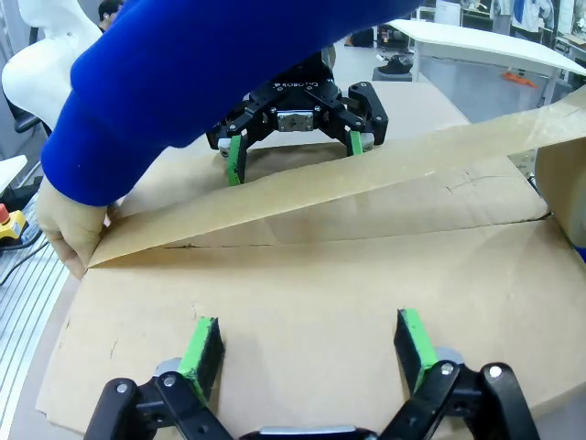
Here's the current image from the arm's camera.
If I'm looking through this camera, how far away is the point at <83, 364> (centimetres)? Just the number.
13.5
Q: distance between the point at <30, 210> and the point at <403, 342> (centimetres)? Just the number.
97.1
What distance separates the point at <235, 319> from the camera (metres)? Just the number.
0.155
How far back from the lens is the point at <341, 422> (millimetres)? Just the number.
113
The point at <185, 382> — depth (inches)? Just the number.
3.6
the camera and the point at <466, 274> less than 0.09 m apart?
no
